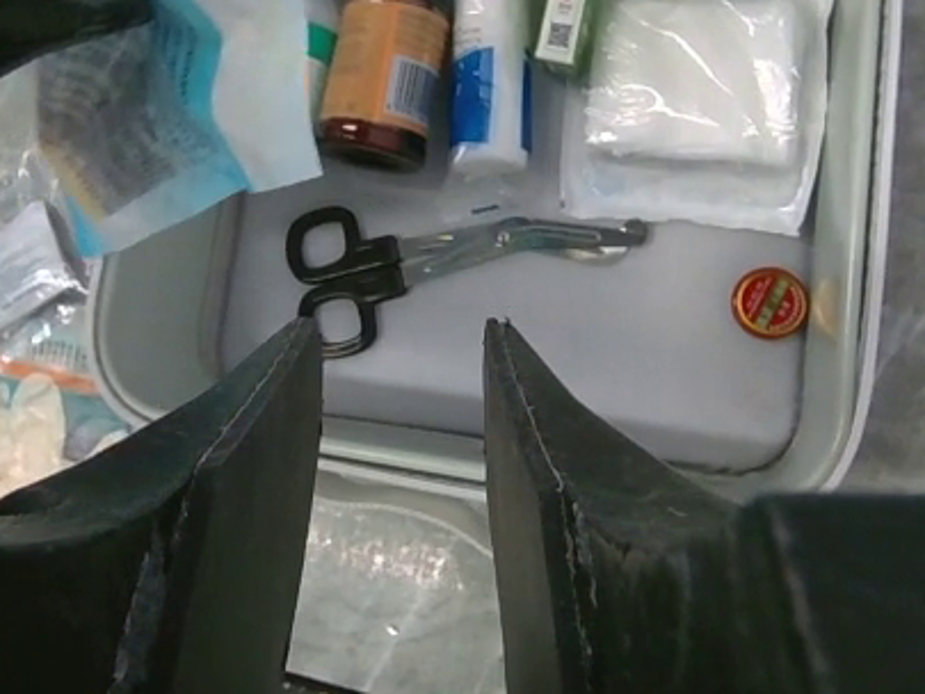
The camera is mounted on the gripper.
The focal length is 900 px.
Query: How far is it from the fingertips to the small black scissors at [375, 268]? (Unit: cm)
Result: roughly 21.7cm
